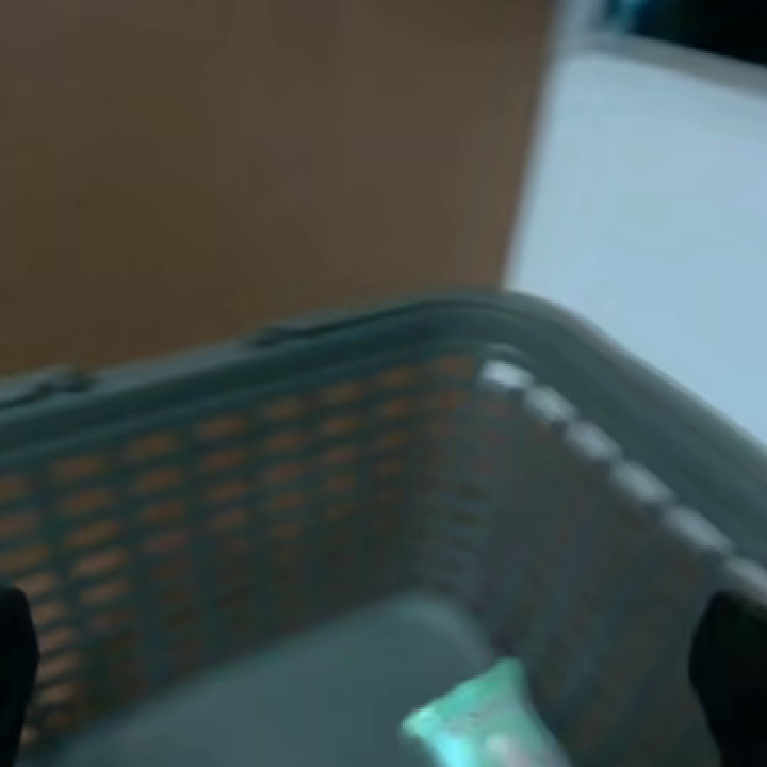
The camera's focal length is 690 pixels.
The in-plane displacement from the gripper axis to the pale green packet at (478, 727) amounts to 7.4 centimetres to the right and 30.4 centimetres down.
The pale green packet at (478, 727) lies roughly 38.1 centimetres from the fingertips.
